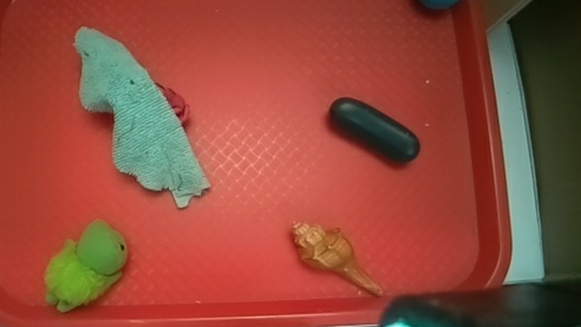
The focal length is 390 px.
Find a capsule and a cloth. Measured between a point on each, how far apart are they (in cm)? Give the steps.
Capsule: at (374, 130), depth ≈ 28.2 cm
Cloth: at (132, 130), depth ≈ 25.6 cm
Gap across the image ≈ 16.9 cm
Depth gap = 28.2 - 25.6 = 2.6 cm
Total distance = √(gap across the image² + depth gap²) = √(16.9² + 2.6²) = 17.1 cm
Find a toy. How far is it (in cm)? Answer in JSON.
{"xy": [85, 266], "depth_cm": 26.5}
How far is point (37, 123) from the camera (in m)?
0.296
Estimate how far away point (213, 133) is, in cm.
29.8
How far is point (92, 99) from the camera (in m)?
0.259
